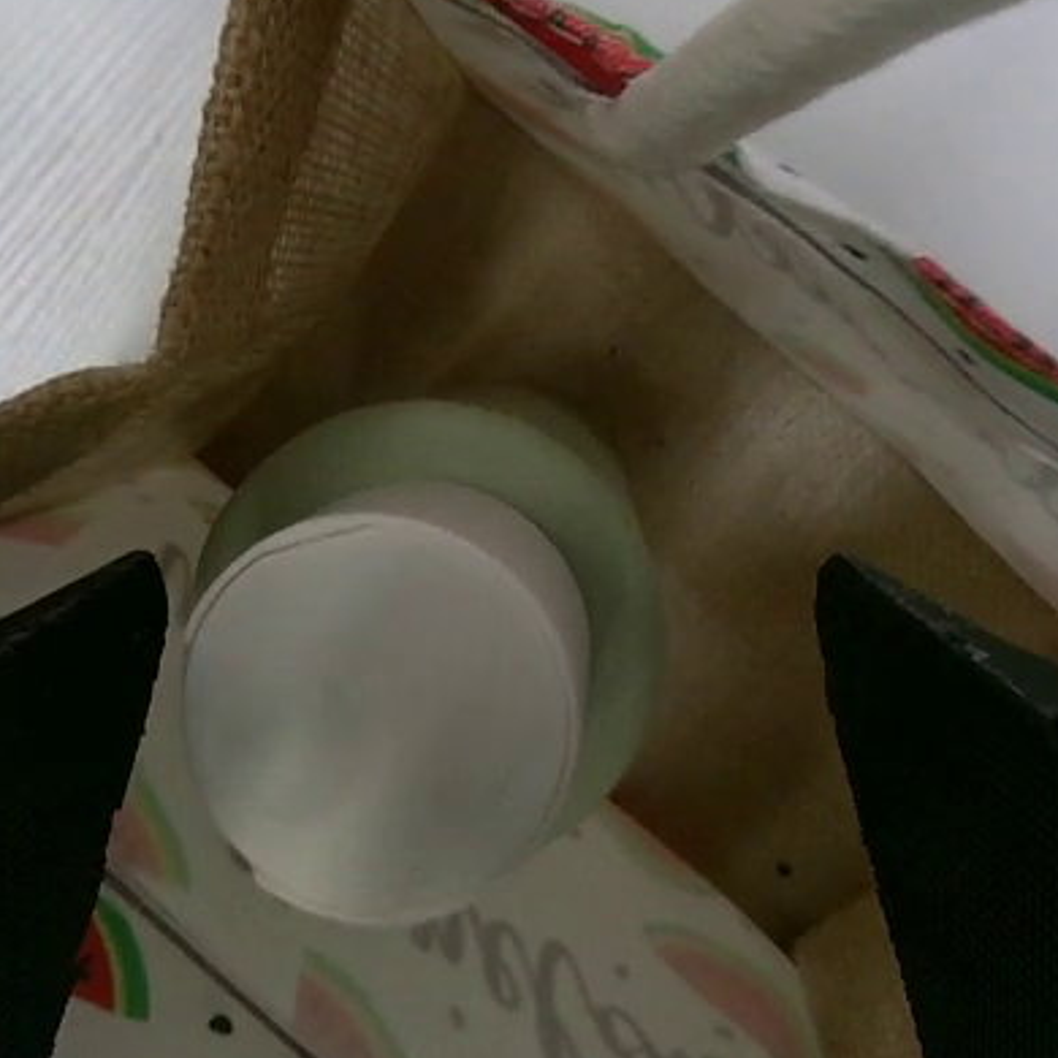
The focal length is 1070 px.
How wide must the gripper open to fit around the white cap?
About 0.045 meters
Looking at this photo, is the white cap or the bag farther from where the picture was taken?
The bag
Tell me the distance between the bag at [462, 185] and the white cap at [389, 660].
About 0.170 meters
